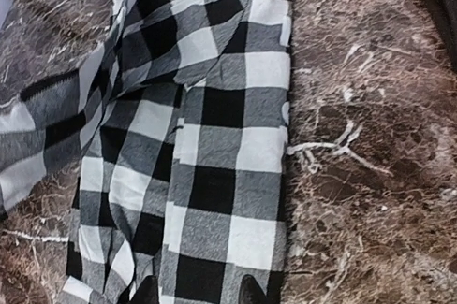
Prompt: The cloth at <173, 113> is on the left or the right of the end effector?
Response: left

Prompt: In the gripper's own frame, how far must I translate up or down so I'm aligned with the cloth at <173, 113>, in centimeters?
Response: 3.6 down

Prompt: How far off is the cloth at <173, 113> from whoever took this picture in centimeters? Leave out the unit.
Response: 31.2

